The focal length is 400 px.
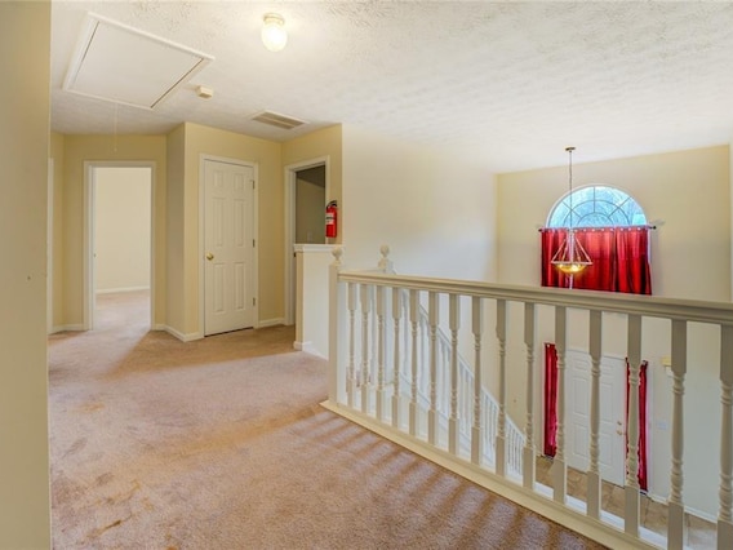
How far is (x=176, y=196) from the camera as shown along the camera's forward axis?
435cm

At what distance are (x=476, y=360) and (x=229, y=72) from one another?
2627mm

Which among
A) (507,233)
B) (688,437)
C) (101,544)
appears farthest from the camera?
(507,233)

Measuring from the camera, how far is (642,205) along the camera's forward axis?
528 centimetres

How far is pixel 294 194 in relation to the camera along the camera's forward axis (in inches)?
197

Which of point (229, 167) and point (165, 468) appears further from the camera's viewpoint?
point (229, 167)

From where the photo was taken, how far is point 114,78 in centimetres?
298

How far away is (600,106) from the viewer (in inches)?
136

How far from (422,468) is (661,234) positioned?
514cm

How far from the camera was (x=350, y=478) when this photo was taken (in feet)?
5.60

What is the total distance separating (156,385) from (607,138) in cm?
506

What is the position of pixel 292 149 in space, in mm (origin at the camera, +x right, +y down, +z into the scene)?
(-872, -1483, 4747)

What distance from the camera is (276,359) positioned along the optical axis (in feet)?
11.4

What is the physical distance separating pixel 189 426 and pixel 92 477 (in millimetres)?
517

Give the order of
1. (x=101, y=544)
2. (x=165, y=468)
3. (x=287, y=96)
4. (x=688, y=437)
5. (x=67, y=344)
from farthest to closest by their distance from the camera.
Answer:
(x=688, y=437) > (x=67, y=344) > (x=287, y=96) > (x=165, y=468) > (x=101, y=544)

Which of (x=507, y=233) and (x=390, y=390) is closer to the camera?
(x=390, y=390)

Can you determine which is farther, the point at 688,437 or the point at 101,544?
the point at 688,437

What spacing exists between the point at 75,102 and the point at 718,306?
15.0 feet

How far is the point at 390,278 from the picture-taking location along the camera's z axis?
207 centimetres

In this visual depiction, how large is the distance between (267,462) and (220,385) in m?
1.19

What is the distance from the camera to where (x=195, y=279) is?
427cm

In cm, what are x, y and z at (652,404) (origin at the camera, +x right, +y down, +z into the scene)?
(392, 178, 539)

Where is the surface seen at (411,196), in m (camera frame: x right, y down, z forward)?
(0.55, -0.95, 4.87)
